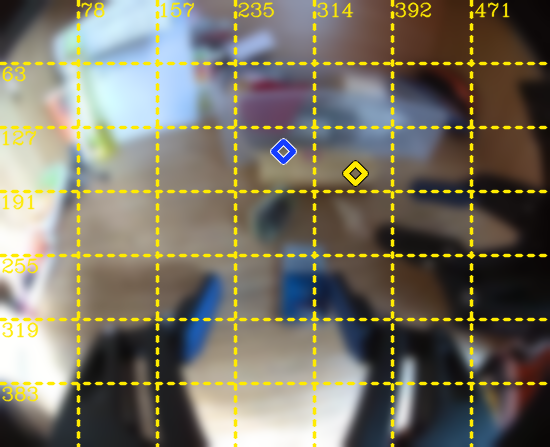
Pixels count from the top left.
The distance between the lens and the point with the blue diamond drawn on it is 17 centimeters.
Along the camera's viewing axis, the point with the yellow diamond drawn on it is 16 centimeters out.
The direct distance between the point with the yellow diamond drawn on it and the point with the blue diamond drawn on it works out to 6 centimeters.
